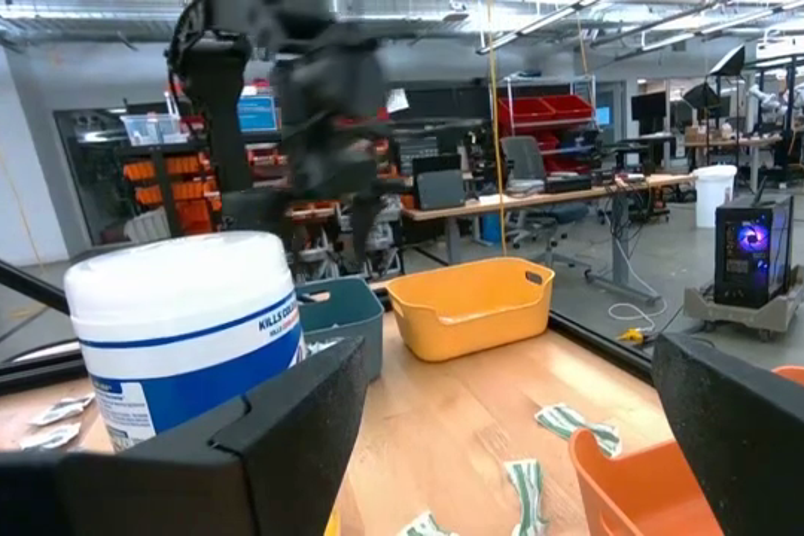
From the camera, how far is the teal bin located at (338, 304)?
A) 27.0 inches
B) 13.0 inches
-> A)
The computer tower located at (752, 225) — depth?
A) 88.5 inches
B) 41.7 inches
-> A)
how far away is the green-striped packet located at (560, 419) from the camera in this shot
A) 34.8 inches
B) 17.2 inches
-> B)
Would the computer tower located at (752, 225) go between two walls 7 inches apart?
A) No
B) Yes
-> A)
